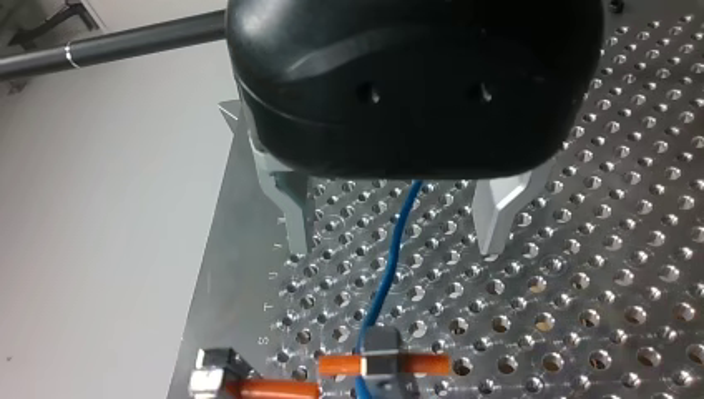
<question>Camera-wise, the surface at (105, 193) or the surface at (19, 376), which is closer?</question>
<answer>The surface at (19, 376).</answer>
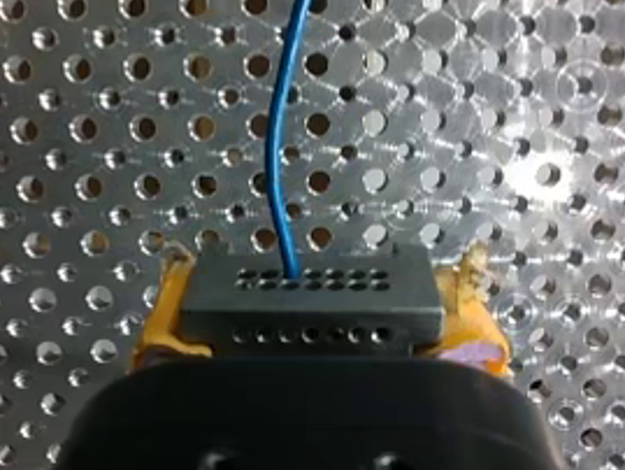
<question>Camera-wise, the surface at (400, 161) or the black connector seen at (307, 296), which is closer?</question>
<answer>The black connector seen at (307, 296).</answer>
